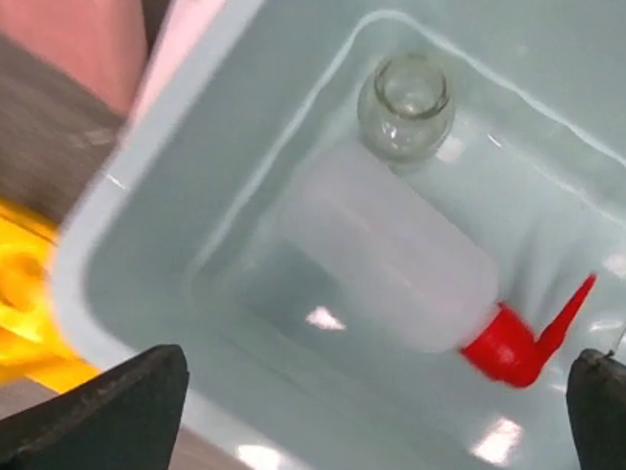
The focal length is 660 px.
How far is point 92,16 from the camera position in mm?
332

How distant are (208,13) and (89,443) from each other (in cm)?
29.8

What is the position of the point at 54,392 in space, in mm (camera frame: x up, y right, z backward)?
(-84, -136, -362)

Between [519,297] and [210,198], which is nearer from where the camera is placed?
[210,198]

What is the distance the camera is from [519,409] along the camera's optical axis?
34.1cm

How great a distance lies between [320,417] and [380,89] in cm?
14.6

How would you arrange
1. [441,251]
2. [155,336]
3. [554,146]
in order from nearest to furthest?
[155,336] < [441,251] < [554,146]

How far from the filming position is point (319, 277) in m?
0.355

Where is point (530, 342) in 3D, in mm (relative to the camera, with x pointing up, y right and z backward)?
(-53, 107, -314)

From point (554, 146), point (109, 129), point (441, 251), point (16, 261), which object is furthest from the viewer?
point (109, 129)

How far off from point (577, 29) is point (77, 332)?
0.215 m

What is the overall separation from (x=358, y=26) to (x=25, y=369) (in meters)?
0.240

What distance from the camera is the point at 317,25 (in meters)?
0.274

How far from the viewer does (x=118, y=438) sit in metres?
0.115

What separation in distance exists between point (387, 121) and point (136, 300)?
130 mm

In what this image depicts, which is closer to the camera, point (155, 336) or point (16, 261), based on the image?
point (155, 336)

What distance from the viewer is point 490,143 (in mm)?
358

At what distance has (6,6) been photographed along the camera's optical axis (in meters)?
0.382

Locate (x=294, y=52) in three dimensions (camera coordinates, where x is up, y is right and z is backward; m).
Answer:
(0.073, -0.006, -0.275)

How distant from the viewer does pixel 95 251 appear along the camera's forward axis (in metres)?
0.225

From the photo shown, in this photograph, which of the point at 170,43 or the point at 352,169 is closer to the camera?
the point at 352,169

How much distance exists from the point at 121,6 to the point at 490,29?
17.3cm

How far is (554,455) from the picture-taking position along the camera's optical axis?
1.104 ft
